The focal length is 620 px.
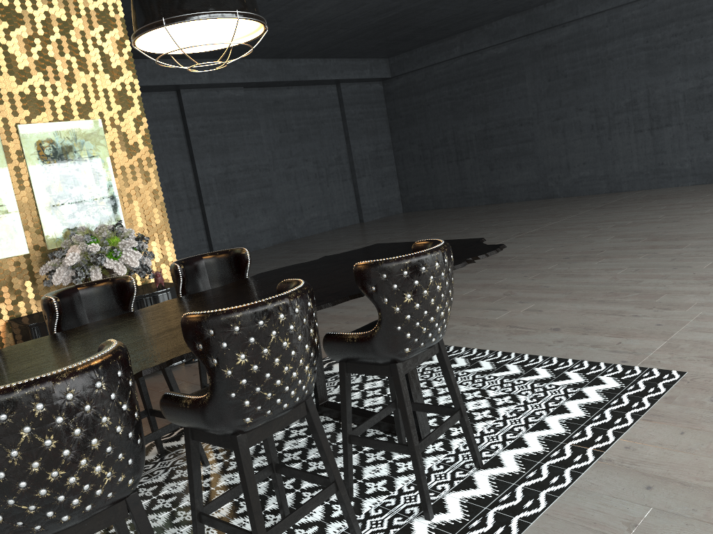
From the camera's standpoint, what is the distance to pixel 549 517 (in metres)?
2.40

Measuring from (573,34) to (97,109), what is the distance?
11.2 meters

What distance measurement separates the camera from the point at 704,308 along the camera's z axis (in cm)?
462

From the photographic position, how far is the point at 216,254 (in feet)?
12.8

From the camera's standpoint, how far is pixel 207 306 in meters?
3.03

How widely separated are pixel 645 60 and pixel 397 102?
681 centimetres

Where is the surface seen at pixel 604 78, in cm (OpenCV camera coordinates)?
(532, -392, 1322)

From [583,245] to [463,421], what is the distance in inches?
228

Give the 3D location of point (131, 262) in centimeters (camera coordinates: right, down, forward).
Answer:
(-182, 1, 498)

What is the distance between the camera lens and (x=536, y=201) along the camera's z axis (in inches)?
575

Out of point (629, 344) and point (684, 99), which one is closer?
point (629, 344)

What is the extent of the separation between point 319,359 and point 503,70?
12.8 meters

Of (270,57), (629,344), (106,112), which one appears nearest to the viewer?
(629,344)

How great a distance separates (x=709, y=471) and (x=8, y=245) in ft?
16.8

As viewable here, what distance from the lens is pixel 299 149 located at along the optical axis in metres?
15.8

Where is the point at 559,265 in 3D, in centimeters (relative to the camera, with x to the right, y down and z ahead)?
(230, 6, 700)

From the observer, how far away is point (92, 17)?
222 inches

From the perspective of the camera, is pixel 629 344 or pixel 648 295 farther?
pixel 648 295

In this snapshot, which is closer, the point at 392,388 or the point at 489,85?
the point at 392,388

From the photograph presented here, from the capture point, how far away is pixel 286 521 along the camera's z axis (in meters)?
2.15

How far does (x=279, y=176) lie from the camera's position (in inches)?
606

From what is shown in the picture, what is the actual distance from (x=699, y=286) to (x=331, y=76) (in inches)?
475

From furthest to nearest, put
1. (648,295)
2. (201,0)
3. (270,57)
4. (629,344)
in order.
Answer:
(270,57), (648,295), (629,344), (201,0)
